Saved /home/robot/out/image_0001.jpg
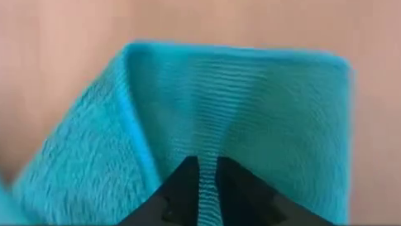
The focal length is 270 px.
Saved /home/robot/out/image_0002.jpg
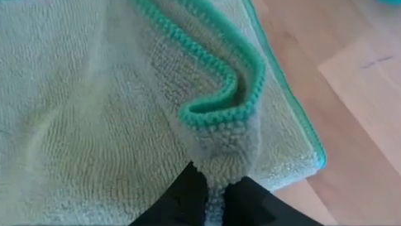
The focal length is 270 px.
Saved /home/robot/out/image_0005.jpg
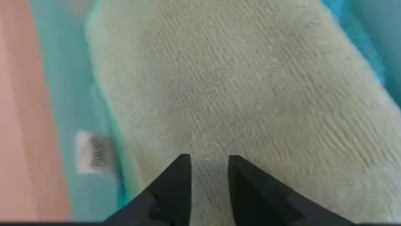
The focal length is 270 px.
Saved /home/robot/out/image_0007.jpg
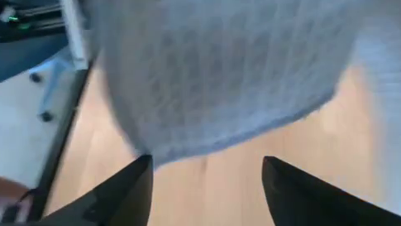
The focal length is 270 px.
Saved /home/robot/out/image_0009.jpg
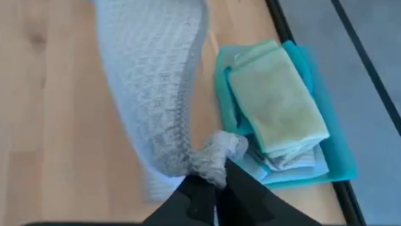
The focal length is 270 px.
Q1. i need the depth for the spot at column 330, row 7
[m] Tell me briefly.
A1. Maybe 1.941 meters.

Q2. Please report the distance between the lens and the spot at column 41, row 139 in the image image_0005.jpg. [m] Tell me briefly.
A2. Somewhere near 0.195 meters.

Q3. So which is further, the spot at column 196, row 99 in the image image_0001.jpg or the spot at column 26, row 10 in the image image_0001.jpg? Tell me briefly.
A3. Looks like the spot at column 26, row 10 in the image image_0001.jpg.

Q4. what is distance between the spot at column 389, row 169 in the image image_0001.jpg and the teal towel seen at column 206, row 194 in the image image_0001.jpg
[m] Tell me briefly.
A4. I get 0.070 meters.

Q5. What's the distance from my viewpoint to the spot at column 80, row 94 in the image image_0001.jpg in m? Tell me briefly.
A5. Its depth is about 0.127 meters.

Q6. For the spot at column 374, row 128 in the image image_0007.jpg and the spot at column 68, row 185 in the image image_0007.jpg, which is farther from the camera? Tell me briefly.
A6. The spot at column 68, row 185 in the image image_0007.jpg sits farther back.

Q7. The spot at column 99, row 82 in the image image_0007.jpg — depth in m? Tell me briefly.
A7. Looks like 0.480 meters.

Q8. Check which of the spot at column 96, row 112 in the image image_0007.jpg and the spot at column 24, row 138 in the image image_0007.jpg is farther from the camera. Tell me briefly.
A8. The spot at column 24, row 138 in the image image_0007.jpg lies farther out.

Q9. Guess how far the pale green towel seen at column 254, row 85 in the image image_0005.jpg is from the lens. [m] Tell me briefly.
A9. I'd say 0.117 meters.

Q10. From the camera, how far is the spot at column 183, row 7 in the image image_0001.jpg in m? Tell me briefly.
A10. The depth is 0.128 meters.

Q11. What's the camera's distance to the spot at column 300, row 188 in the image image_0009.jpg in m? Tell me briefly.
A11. Somewhere near 0.469 meters.

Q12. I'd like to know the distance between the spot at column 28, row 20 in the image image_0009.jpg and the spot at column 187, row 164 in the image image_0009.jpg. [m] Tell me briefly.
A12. 0.558 meters or so.

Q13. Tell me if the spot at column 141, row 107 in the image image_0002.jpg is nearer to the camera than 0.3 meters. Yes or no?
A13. yes

